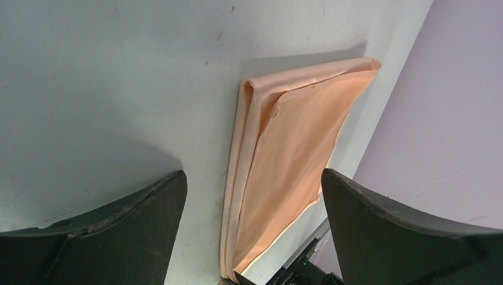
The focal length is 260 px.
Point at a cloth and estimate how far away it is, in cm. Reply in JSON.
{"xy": [296, 102], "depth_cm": 21.0}
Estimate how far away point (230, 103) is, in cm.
15.6
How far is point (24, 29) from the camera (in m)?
0.071
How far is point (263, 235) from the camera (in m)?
0.297
